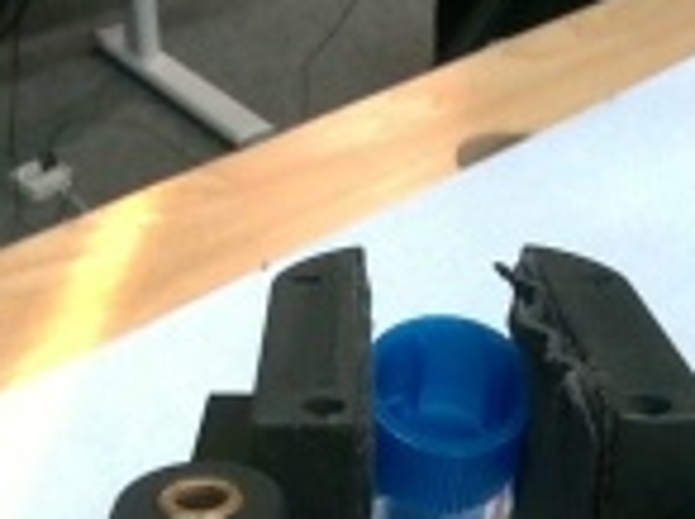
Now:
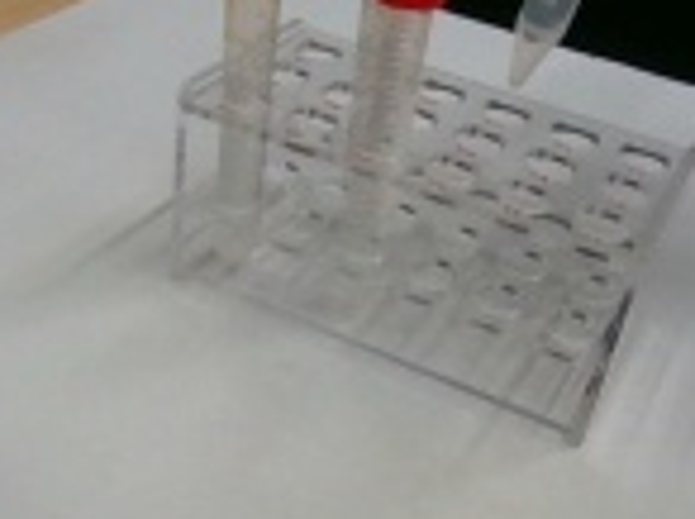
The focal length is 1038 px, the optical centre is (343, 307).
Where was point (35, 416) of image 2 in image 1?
out of view
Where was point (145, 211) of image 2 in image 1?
out of view
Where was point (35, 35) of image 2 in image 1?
[653, 95]
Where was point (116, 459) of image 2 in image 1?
out of view
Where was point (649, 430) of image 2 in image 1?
out of view
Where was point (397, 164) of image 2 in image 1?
out of view
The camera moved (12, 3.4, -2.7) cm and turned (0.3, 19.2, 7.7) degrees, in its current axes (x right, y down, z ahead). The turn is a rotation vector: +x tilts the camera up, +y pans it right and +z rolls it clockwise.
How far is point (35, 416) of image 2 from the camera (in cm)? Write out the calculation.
Same point in image 1: out of view, so can't triangulate
Estimated depth ~ 30.7 cm
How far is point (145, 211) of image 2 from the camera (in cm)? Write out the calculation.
Same point in image 1: out of view, so can't triangulate
Estimated depth ~ 40.3 cm
